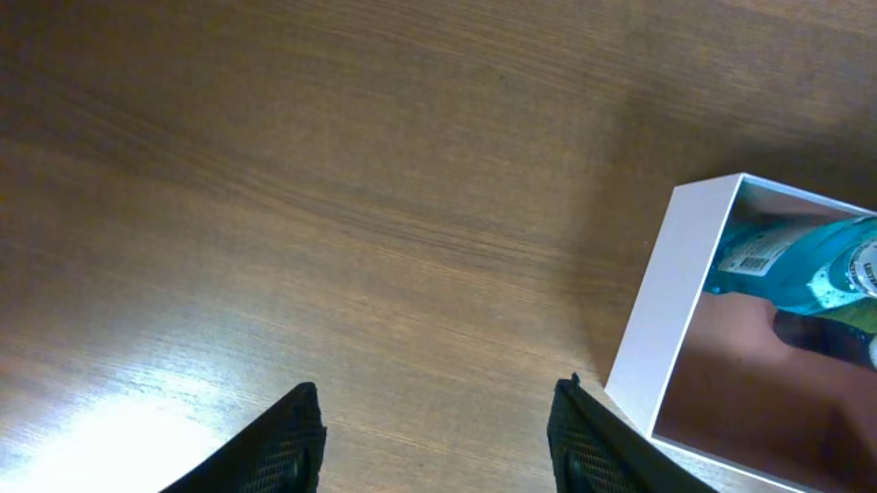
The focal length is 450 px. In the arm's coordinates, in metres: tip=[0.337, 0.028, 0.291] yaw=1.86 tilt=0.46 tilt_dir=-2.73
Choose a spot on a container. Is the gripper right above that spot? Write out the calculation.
Container: at (658, 315)
Going straight down, the gripper lands at: (458, 284)
Offset right in the picture ≈ 0.154 m
Offset up in the picture ≈ -0.018 m
Picture right, in the arm's axes = (cos(yaw), sin(yaw)) = (cos(1.86), sin(1.86)) = (-0.285, 0.958)
Picture up, in the arm's axes = (-sin(yaw), cos(yaw)) = (-0.958, -0.285)
Move = offset right * picture right + offset up * picture up = 0.154 * (-0.285, 0.958) + (-0.018) * (-0.958, -0.285) = (-0.027, 0.153) m
New position = tip + move = (0.337, 0.028) + (-0.027, 0.153) = (0.310, 0.181) m
Distance to move = sqrt((-0.027)^2 + 0.153^2) = 0.155 m
Lined up (within 0.02 m)? 0.155 >= 0.02, so no
